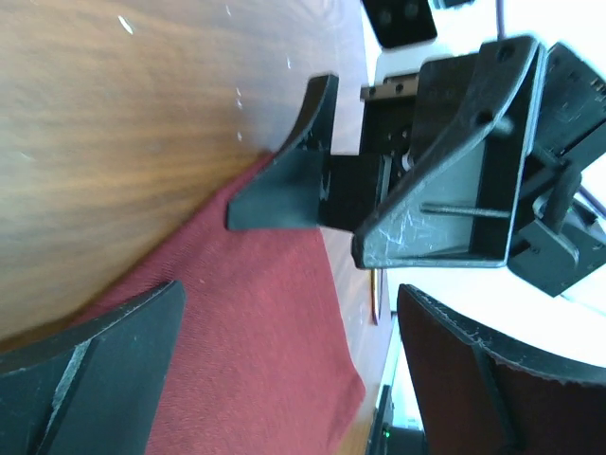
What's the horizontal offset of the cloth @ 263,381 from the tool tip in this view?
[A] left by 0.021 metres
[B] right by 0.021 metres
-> [A] left by 0.021 metres
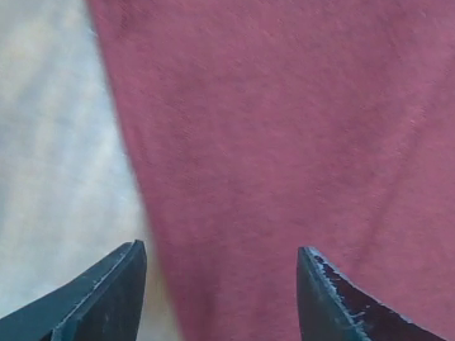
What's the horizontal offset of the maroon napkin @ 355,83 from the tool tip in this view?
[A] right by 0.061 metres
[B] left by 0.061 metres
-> [A] right by 0.061 metres
